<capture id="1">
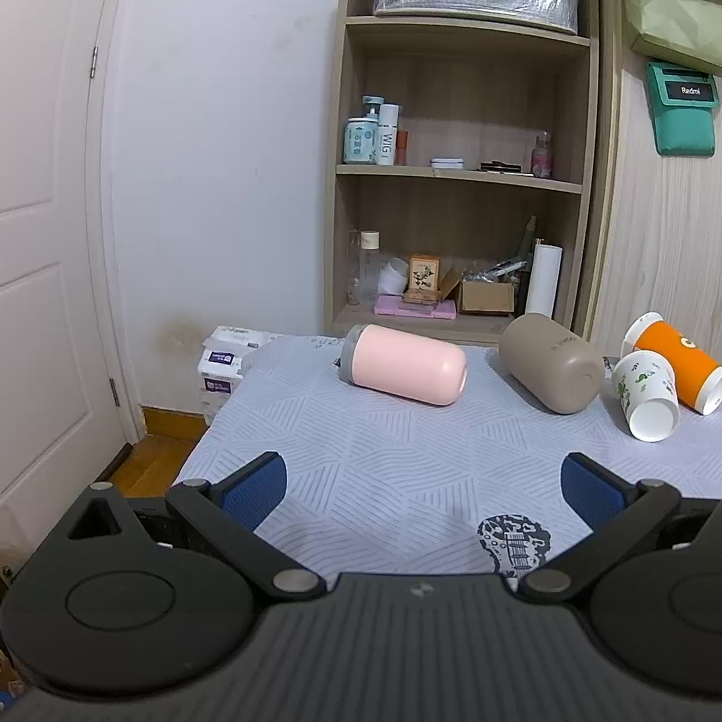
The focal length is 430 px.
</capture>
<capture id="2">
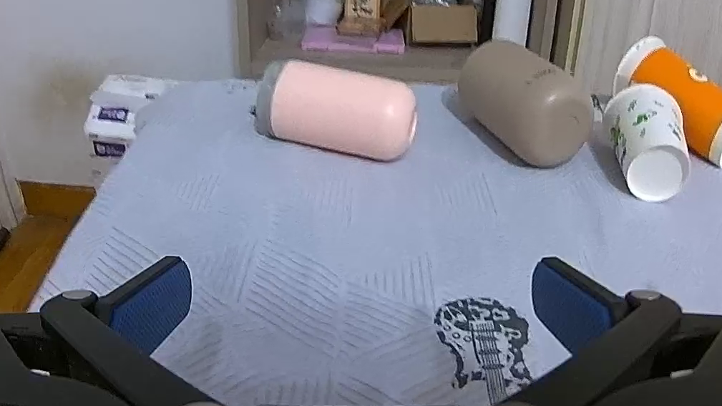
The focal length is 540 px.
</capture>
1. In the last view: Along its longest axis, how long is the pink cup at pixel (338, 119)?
about 12.2cm
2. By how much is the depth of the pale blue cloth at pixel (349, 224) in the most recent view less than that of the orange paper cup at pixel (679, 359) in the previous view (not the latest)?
10.7cm
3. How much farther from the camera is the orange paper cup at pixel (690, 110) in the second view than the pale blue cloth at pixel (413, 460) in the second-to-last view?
8.8cm
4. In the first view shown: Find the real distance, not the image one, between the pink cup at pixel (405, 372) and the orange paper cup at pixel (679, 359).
about 32.0cm
